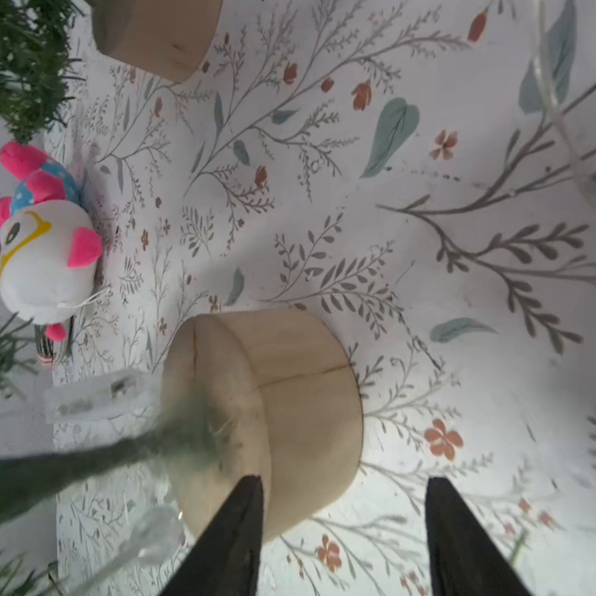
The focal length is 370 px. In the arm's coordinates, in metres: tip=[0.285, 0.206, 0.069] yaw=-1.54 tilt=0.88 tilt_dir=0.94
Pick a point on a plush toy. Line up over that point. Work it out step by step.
Plush toy: pixel (50, 240)
Where the gripper would land: (456, 439)
Error right in the picture: about -0.387 m
Error up in the picture: about 0.100 m
Picture right, in the arm's axes = (cos(yaw), sin(yaw)) = (cos(-1.54), sin(-1.54)) = (0.031, -1.000)
Picture up, in the arm's axes = (-sin(yaw), cos(yaw)) = (1.000, 0.031)
Move = error right * picture right + error up * picture up = -0.387 * (0.031, -1.000) + 0.100 * (1.000, 0.031) = (0.088, 0.390) m
Goal = tip + move = (0.285, 0.206) + (0.088, 0.390) = (0.373, 0.596) m
Length of the move = sqrt(0.088^2 + 0.390^2) = 0.400 m
Lined up to begin with (within 0.02 m)? 0.400 >= 0.02, so no
